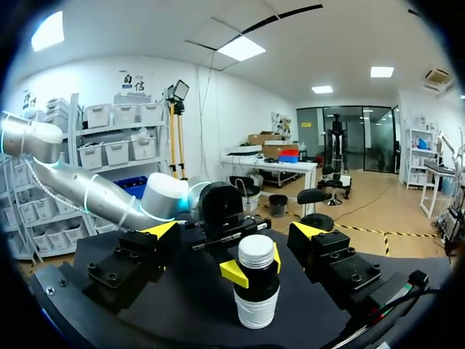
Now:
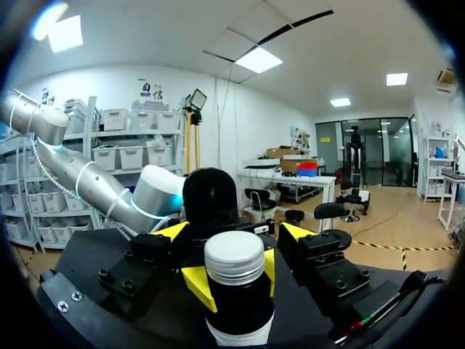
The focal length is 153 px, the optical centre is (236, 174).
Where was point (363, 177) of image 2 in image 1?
[344, 162]
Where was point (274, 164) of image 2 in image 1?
[256, 151]
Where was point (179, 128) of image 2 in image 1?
[163, 119]
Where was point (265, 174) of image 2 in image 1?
[248, 160]
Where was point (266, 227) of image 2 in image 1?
[265, 224]
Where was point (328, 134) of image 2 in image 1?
[309, 119]
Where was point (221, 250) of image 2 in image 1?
[251, 249]
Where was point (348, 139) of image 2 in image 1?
[329, 125]
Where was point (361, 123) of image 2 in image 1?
[343, 110]
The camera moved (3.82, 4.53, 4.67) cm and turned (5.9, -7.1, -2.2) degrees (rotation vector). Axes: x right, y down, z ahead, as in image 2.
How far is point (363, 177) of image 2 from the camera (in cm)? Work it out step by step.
Same point in image 1: (344, 162)
Lens distortion: too large to triangulate
Estimated depth ~ 205.5 cm
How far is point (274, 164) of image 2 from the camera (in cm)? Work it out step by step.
Same point in image 1: (256, 151)
Lens distortion: small
With the camera's turn undone = (256, 151) rotated by (-5.9, 7.1, 2.2) degrees = (276, 168)
Shift in y = 168 - 164 = 4 px, too small to triangulate
Estimated depth ~ 218.1 cm
